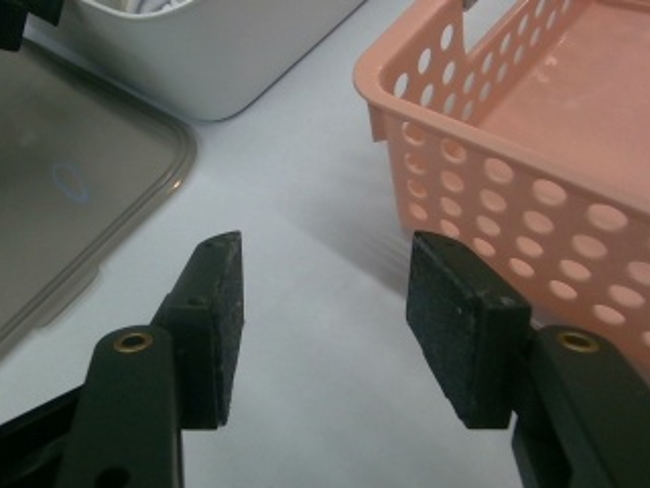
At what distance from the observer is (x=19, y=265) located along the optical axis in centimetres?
24.0

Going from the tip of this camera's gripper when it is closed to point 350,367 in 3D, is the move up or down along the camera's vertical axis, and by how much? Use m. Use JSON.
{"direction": "down", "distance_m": 0.042}

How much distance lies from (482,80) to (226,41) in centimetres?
13.3

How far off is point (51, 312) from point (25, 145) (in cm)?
15.0

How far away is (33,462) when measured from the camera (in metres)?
0.058

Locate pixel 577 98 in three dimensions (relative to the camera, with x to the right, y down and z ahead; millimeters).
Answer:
(126, -73, 230)

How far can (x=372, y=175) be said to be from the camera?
231 millimetres

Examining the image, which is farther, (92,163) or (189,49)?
(92,163)

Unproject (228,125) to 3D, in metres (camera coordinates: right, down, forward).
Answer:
(-0.061, -0.074, 0.272)

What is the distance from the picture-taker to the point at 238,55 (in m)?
0.246

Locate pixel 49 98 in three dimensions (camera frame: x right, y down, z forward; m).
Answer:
(-0.213, -0.112, 0.323)

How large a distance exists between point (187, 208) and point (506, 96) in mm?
180

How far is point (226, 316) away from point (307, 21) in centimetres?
24.7

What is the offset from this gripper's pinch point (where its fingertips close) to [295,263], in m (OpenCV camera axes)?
(-0.015, 0.001, 0.099)

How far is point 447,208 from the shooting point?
171 millimetres

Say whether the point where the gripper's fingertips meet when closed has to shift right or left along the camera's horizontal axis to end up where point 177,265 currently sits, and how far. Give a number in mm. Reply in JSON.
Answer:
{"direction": "left", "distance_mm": 76}

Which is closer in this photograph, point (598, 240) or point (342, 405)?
point (598, 240)

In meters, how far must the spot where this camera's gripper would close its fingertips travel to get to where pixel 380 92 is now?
0.065

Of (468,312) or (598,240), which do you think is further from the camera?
(598,240)

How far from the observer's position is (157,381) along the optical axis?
6.0cm

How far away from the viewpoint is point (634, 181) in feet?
0.658

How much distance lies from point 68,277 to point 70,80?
18.8 centimetres

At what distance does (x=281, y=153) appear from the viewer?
0.251m

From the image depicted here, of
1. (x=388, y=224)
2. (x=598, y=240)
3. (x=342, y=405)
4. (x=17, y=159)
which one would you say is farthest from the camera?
(x=17, y=159)

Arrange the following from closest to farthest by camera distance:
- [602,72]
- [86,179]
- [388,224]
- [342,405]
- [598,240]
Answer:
[598,240], [342,405], [388,224], [602,72], [86,179]

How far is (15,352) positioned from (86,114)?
6.91 inches

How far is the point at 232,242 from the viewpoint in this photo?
0.321 ft
